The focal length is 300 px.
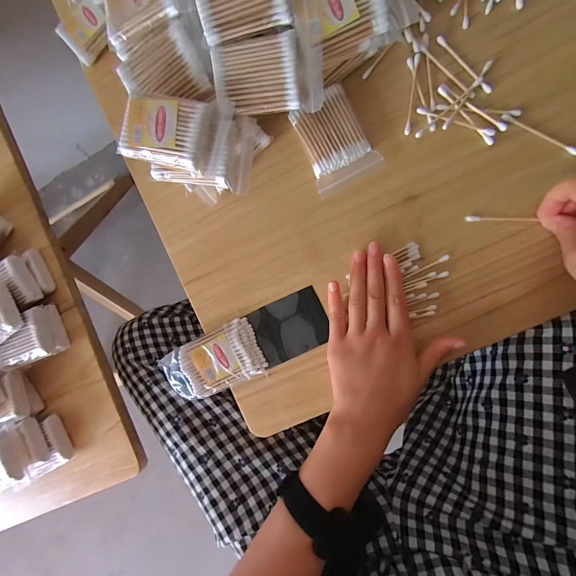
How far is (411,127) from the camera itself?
0.28m

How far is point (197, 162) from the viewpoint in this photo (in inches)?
9.80

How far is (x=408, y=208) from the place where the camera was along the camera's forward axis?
11.38 inches

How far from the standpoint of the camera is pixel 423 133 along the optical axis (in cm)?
28.1

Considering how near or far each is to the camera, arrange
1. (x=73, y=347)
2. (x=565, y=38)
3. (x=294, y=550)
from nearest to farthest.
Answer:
(x=294, y=550), (x=565, y=38), (x=73, y=347)

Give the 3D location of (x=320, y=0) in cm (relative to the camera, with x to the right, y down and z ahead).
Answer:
(2.5, -22.6, 23.5)

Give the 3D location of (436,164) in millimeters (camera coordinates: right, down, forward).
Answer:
(141, -118, 283)

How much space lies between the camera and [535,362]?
0.929 ft

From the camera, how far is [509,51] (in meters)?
0.27

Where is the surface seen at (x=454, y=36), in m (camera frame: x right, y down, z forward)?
(0.157, -0.236, 0.279)

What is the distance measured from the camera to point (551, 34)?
267mm

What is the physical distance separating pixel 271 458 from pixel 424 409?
0.640 ft

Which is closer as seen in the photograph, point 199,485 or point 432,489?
point 432,489

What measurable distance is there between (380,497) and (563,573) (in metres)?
0.14

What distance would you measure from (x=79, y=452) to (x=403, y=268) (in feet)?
1.42

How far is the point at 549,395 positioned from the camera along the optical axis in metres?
0.27

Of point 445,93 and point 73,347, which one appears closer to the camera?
point 445,93

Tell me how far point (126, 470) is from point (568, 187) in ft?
1.68

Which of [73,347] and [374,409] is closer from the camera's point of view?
[374,409]

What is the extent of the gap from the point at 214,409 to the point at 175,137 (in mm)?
291

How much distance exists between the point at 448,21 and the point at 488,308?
271mm

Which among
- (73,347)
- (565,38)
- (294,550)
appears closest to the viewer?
(294,550)

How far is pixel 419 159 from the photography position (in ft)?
0.93
